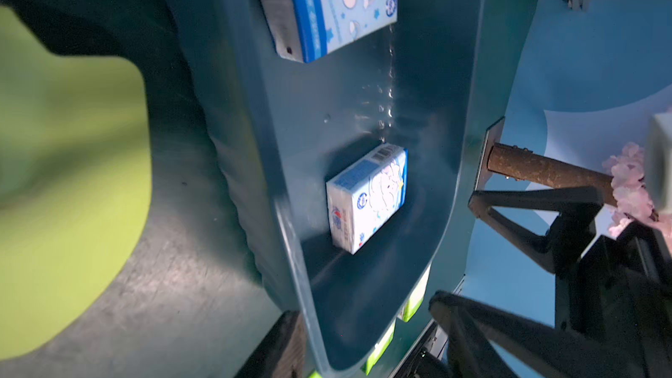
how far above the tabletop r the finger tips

~9.4cm.

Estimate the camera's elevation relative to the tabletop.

~13.0cm.

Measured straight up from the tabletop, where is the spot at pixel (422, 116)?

~3.7cm.

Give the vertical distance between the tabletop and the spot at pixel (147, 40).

~0.0cm.

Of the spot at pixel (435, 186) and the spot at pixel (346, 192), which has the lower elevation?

The spot at pixel (346, 192).

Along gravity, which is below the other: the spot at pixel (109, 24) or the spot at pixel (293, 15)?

The spot at pixel (109, 24).

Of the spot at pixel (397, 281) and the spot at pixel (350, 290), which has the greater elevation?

The spot at pixel (397, 281).

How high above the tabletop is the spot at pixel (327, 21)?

~2.9cm.

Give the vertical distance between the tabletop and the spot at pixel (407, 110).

~2.3cm.

